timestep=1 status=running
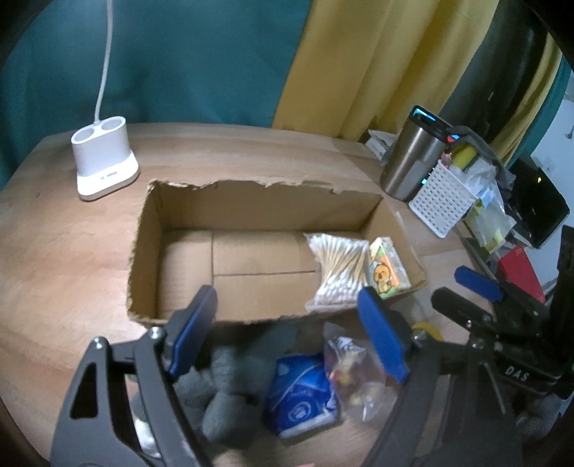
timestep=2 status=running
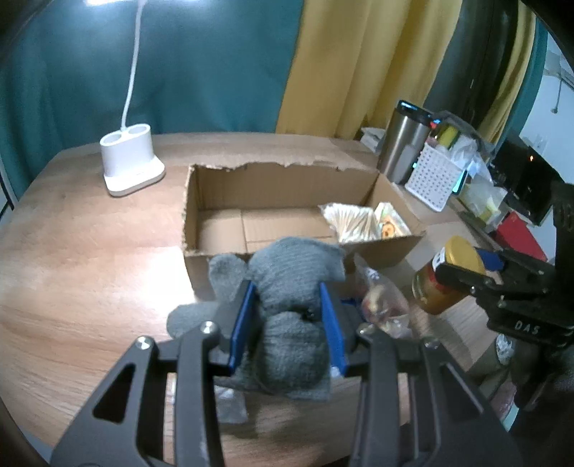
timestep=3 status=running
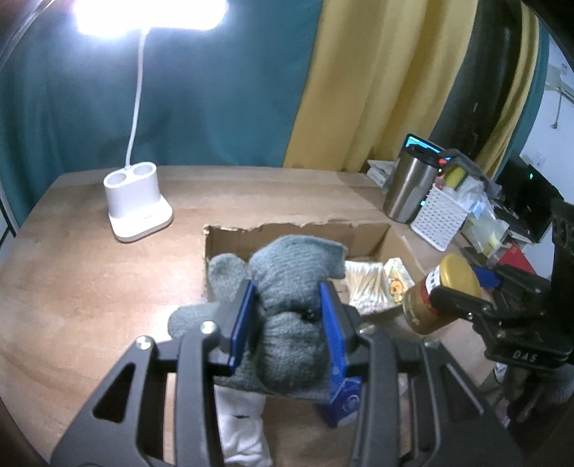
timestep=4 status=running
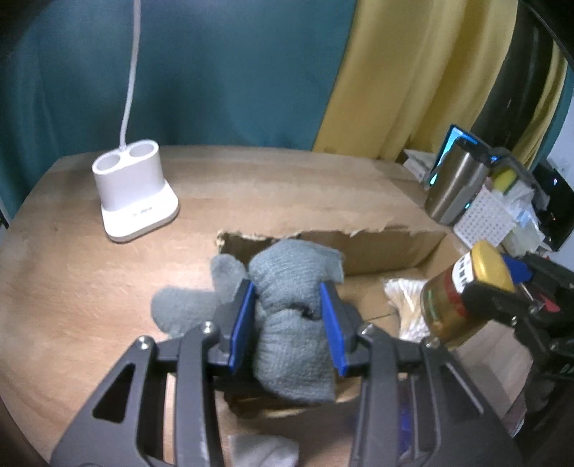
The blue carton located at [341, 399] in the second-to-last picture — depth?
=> About 16.4 cm.
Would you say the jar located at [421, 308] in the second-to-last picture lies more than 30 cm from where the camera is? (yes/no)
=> No.
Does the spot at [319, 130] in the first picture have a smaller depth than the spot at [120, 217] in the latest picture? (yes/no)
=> No.
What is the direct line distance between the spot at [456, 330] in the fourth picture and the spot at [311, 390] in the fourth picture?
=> About 10.7 cm.
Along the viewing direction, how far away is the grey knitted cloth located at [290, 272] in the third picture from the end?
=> About 11.9 cm.
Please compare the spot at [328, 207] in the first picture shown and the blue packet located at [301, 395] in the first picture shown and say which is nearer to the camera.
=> The blue packet located at [301, 395] in the first picture shown.
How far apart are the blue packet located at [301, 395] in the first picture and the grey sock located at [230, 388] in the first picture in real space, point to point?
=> About 6.3 cm.
